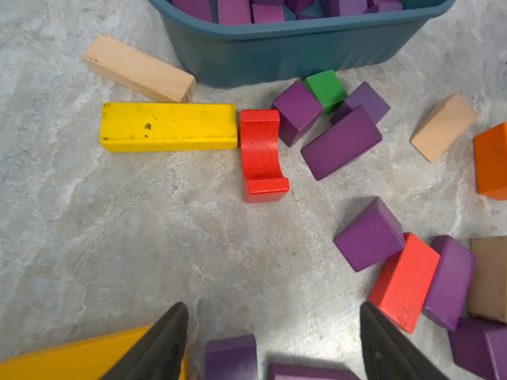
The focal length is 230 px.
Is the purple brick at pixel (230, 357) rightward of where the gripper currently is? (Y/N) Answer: N
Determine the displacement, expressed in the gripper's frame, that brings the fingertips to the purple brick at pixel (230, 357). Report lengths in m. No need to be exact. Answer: left 0.03 m, then down 0.06 m, then forward 0.01 m
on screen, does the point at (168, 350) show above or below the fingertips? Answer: below
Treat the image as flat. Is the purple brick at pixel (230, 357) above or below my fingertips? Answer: below
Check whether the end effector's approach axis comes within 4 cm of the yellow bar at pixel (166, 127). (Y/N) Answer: N
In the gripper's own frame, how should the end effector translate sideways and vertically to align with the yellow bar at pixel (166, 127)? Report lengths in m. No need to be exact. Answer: left 0.08 m, then up 0.05 m
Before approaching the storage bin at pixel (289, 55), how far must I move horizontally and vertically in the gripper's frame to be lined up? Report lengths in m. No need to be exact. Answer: right 0.01 m, then up 0.09 m
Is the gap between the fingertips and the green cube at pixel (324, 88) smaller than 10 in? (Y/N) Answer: Y
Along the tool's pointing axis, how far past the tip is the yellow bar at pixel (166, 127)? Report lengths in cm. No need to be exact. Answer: 9 cm
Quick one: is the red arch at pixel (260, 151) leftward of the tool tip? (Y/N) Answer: Y
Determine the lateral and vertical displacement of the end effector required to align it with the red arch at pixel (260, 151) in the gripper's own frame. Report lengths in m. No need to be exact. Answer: left 0.01 m, then up 0.03 m
